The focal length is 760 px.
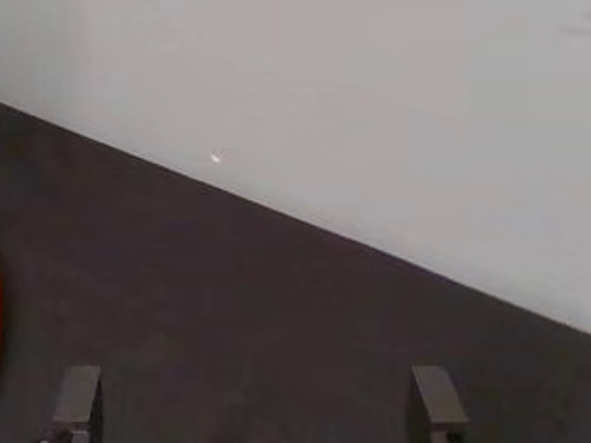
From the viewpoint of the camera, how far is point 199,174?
503 millimetres

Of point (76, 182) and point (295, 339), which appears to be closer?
point (295, 339)

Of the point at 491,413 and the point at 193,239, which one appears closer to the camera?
the point at 491,413

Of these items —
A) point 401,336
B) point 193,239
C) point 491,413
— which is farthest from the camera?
point 193,239

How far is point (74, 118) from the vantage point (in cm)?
53.6

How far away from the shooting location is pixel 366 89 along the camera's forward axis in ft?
1.374

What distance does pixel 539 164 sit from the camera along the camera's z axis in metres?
0.395

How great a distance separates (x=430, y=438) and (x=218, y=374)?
19.9 cm

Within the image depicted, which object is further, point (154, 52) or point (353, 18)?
point (154, 52)

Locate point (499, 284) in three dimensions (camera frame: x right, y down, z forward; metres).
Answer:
(0.112, 0.034, 0.436)

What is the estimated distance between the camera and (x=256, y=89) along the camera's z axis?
1.483 ft

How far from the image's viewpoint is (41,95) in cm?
54.2

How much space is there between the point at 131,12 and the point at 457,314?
0.269 meters

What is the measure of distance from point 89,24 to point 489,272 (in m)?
0.298

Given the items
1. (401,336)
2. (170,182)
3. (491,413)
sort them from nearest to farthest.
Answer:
(491,413), (401,336), (170,182)

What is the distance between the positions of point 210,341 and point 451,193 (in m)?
0.156

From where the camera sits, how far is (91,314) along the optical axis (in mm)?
375

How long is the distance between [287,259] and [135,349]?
0.109 m

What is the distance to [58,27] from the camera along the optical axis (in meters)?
0.506

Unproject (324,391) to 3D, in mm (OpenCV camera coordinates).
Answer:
(12, 76, 352)

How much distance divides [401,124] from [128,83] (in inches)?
7.55

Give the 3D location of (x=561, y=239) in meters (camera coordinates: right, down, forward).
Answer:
(0.137, 0.009, 0.407)

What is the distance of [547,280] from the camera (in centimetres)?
42.1
